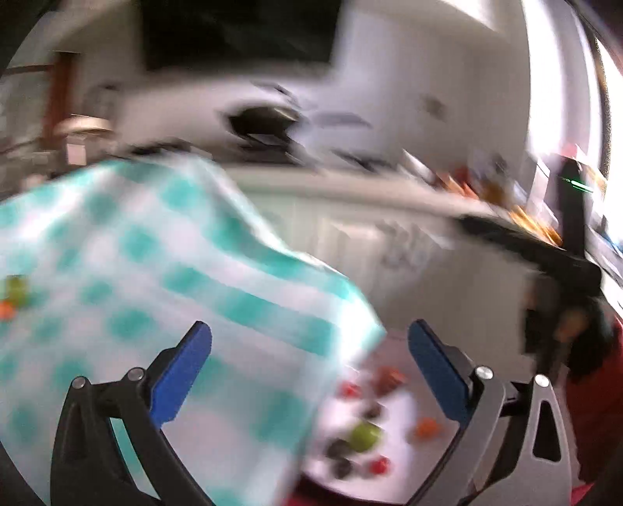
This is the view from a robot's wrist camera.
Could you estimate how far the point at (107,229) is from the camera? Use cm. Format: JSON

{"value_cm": 29.0}

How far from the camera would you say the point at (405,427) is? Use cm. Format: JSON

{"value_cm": 34.3}

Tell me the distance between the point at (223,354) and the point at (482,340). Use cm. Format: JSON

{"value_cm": 78.6}

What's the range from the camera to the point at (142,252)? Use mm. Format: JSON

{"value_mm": 315}

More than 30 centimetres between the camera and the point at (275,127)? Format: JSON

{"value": true}

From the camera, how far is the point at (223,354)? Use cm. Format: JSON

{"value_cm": 21.9}

